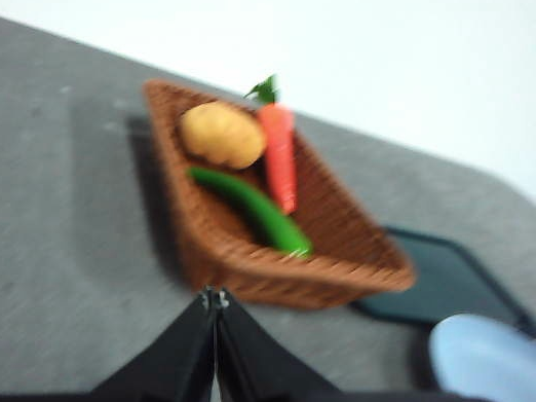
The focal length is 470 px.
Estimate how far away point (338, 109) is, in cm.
87.6
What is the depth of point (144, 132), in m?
0.524
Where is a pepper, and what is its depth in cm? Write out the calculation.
Location: (254, 210)
Opposite edges: (244, 217), (265, 194)
Apparent span = √((265 - 244)² + (217 - 194)²) = 31 px
True span ≈ 2.8 cm
Distance = focal length · true span / apparent span = 470 · 2.8 / 31 = 42.5 cm
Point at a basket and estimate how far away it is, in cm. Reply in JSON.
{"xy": [331, 245], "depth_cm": 42.5}
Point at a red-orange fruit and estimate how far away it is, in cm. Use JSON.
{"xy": [279, 156], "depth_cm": 48.8}
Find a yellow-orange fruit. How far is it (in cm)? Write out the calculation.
Location: (223, 135)
Opposite edges: (181, 117), (263, 152)
Apparent span = √((263 - 181)² + (152 - 117)²) = 89 px
True span ≈ 9.3 cm
Distance = focal length · true span / apparent span = 470 · 9.3 / 89 = 49.1 cm
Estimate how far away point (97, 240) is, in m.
0.342
